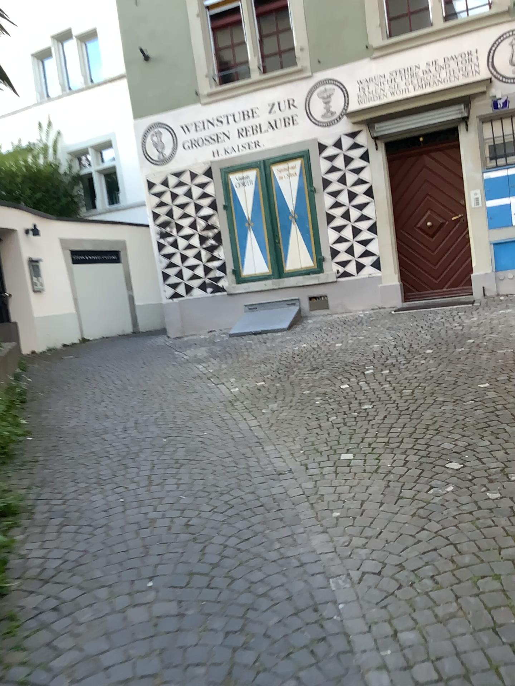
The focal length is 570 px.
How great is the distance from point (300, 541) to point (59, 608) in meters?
1.00

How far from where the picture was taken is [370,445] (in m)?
3.48

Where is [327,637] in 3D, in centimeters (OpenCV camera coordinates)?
(23, 99, 187)

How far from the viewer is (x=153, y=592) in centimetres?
218

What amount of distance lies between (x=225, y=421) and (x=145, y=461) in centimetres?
95

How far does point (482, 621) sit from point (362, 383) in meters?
3.15

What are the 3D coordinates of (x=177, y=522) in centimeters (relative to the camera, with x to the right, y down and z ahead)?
(-38, 90, 274)

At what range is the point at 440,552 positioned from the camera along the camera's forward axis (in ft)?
7.34

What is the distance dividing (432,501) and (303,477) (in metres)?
0.77

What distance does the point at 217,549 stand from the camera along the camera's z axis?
2.46m

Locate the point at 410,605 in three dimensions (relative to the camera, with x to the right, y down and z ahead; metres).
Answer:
(0.53, 0.93, 1.96)

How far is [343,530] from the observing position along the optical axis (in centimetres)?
253

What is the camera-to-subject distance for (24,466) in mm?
3641

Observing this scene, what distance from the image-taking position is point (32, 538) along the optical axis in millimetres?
2650

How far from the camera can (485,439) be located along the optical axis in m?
3.22

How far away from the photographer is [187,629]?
1952 mm
